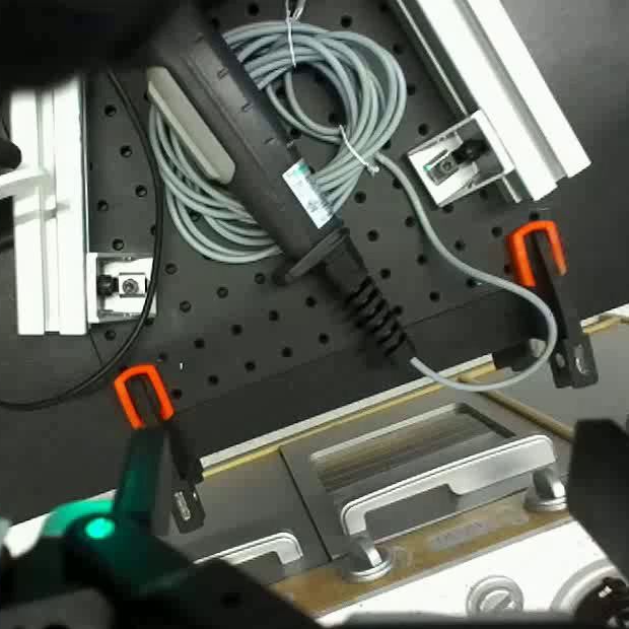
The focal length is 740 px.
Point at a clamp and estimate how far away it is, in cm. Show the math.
Position in the image: (188, 508)
Edges: (130, 369), (202, 524)
Apparent size = √((202 - 130)² + (524 - 369)²) = 171 px
Actual size ≈ 10.9 cm
Depth = focal length · actual size / apparent size = 740 · 10.9 / 171 = 47.2 cm
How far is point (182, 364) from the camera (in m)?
0.48
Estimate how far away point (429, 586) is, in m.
0.69
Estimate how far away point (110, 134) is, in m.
0.46
